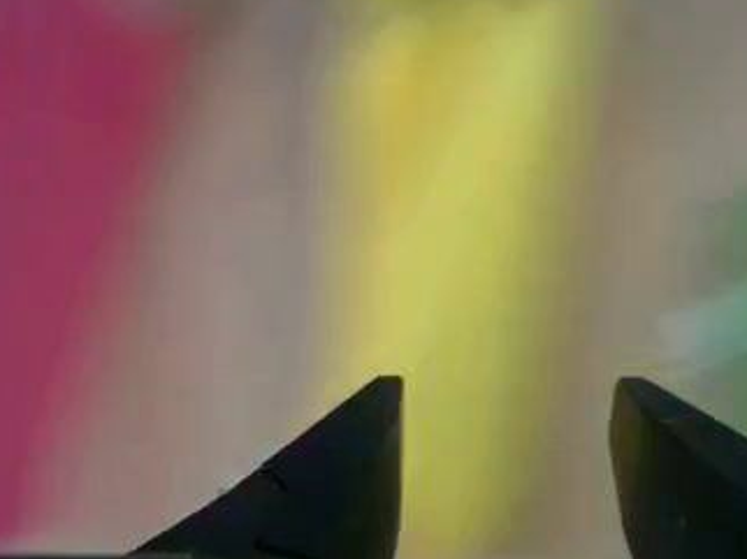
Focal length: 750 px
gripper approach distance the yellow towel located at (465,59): 183 mm
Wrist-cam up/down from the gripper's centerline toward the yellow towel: up
